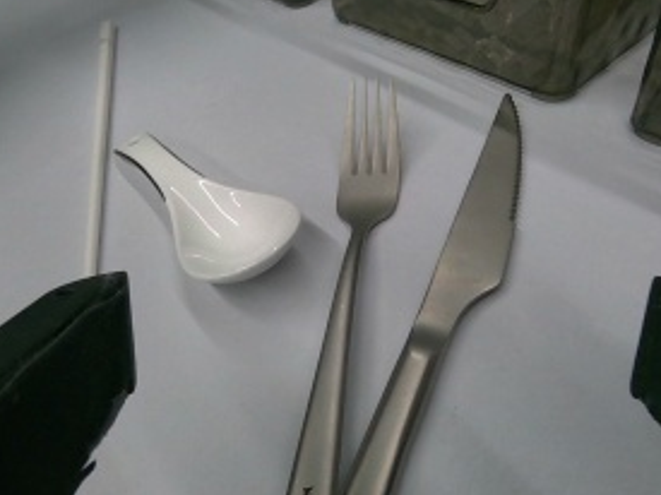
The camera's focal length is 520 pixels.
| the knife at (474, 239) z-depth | 17 cm |
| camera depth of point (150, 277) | 20 cm |
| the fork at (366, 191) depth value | 20 cm |
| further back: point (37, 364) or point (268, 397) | point (268, 397) |
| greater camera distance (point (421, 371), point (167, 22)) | point (167, 22) |
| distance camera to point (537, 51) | 20 cm |
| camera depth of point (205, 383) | 16 cm |
